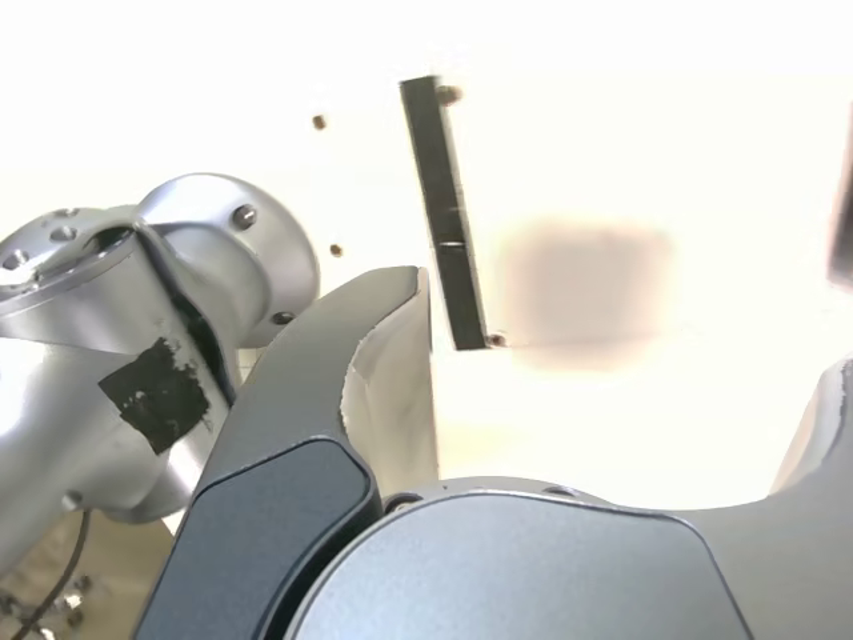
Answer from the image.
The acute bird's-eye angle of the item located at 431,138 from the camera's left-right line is 79 degrees.
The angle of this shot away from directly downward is 34 degrees.
